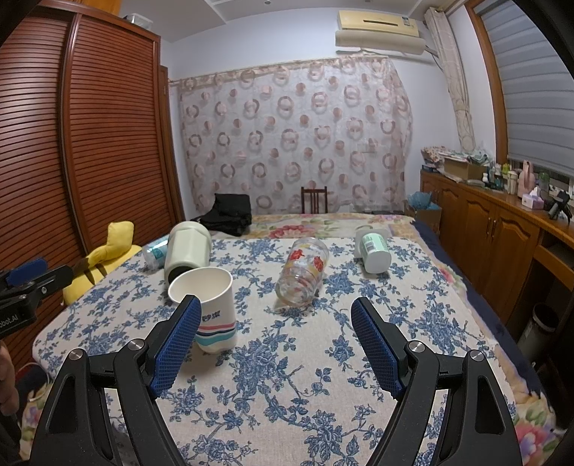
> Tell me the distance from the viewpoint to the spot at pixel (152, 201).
About 118 cm.
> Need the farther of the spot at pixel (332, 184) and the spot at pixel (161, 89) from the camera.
The spot at pixel (332, 184).
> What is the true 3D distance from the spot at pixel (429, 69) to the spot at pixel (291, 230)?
About 219 cm.
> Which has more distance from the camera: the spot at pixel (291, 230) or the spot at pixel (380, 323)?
The spot at pixel (291, 230).
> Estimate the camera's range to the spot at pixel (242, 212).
About 135 cm.
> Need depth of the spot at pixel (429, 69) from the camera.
About 156 cm.
